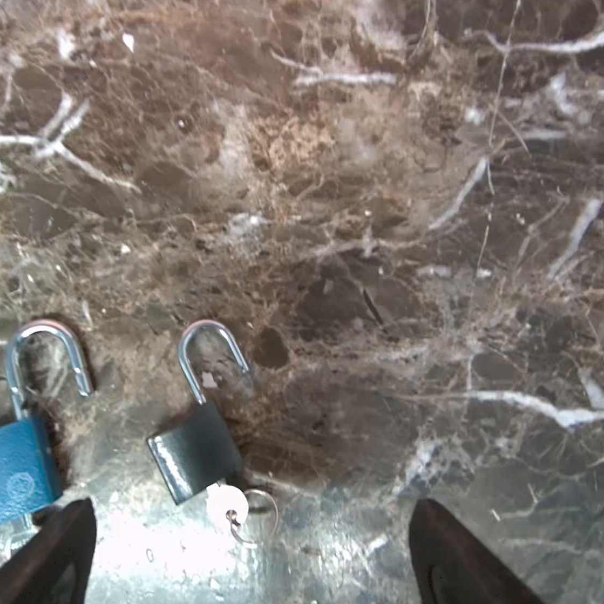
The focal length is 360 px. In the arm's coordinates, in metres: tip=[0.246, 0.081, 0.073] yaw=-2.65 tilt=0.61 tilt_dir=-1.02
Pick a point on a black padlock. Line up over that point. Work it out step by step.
Black padlock: at (194, 450)
Spot straight below the gripper: (251, 459)
Error right in the picture ≈ -0.023 m
Error up in the picture ≈ 0.006 m
Picture right, in the arm's axes = (cos(yaw), sin(yaw)) = (cos(-2.65), sin(-2.65)) = (-0.882, -0.472)
Picture up, in the arm's axes = (-sin(yaw), cos(yaw)) = (0.472, -0.882)
Move = error right × picture right + error up × picture up = -0.023 × (-0.882, -0.472) + 0.006 × (0.472, -0.882) = (0.023, 0.006) m
Goal = tip + move = (0.246, 0.081) + (0.023, 0.006) = (0.269, 0.087) m
Length of the move = √(0.023² + 0.006²) = 0.024 m
Lined up before moving (within 0.02 m)? 0.024 ≥ 0.02, so no
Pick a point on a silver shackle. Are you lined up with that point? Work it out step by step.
Silver shackle: at (50, 326)
Spot straight below the gripper: (251, 459)
Error right in the picture ≈ -0.087 m
Error up in the picture ≈ 0.053 m
Picture right, in the arm's axes = (cos(yaw), sin(yaw)) = (cos(-2.65), sin(-2.65)) = (-0.882, -0.472)
Picture up, in the arm's axes = (-sin(yaw), cos(yaw)) = (0.472, -0.882)
Move = error right × picture right + error up × picture up = -0.087 × (-0.882, -0.472) + 0.053 × (0.472, -0.882) = (0.102, -0.006) m
Goal = tip + move = (0.246, 0.081) + (0.102, -0.006) = (0.348, 0.075) m
Length of the move = √(0.102² + (-0.006)²) = 0.102 m
Lined up (within 0.02 m)? 0.102 ≥ 0.02, so no
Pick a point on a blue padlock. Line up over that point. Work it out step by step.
Blue padlock: at (3, 466)
Spot straight below the gripper: (251, 459)
Error right in the picture ≈ -0.098 m
Error up in the picture ≈ 0.001 m
Picture right, in the arm's axes = (cos(yaw), sin(yaw)) = (cos(-2.65), sin(-2.65)) = (-0.882, -0.472)
Picture up, in the arm's axes = (-sin(yaw), cos(yaw)) = (0.472, -0.882)
Move = error right × picture right + error up × picture up = -0.098 × (-0.882, -0.472) + 0.001 × (0.472, -0.882) = (0.087, 0.045) m
Goal = tip + move = (0.246, 0.081) + (0.087, 0.045) = (0.333, 0.126) m
Length of the move = √(0.087² + 0.045²) = 0.098 m
Lined up before moving (within 0.02 m)? 0.098 ≥ 0.02, so no
